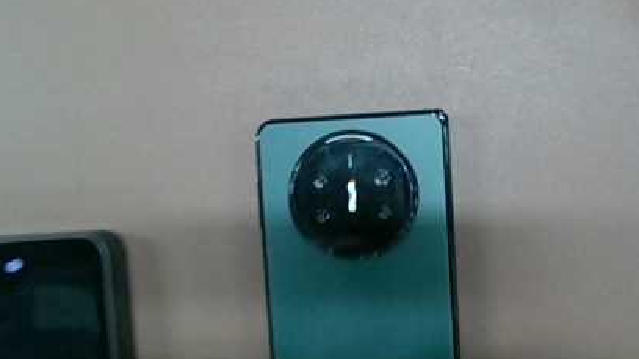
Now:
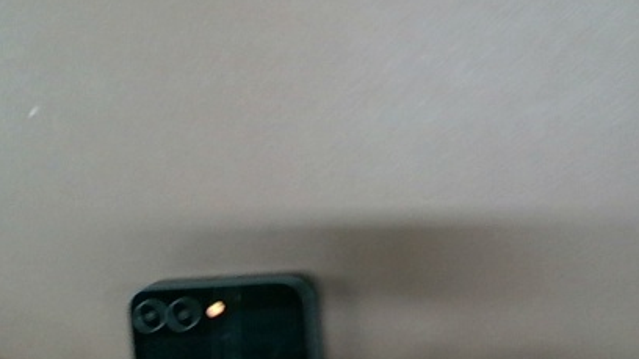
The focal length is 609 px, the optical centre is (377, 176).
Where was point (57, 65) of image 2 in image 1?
out of view
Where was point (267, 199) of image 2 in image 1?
[79, 152]
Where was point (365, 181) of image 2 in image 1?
[176, 134]
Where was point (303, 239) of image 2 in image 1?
[115, 191]
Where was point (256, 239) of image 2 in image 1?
[68, 191]
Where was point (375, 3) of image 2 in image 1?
out of view
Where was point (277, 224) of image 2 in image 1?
[90, 177]
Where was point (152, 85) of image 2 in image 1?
out of view
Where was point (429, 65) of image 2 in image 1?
[238, 19]
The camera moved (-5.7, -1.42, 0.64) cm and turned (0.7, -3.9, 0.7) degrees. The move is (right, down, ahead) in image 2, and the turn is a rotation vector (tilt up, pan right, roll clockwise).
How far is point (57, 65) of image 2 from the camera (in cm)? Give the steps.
Match in image 1: out of view, so can't triangulate
Depth by eye ≈ 24.3 cm
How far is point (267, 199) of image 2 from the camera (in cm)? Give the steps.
Match in image 1: (79, 152)
Lens distortion: small
With the camera's turn undone = (79, 152) rotated by (-0.7, 3.9, -0.7) degrees = (129, 163)
Shift in x = 129 - 267 = -138 px
Pixels from centre = 129 - 377 = -248 px
Depth = (focal length × move right - pixels from centre × move ahead) / shift = (609 × (-5.7) - (-248) × 0.64) / (-138) = (-3471.3 - (-158.72)) / (-138) = -3312.58 / (-138) = 24.0 cm
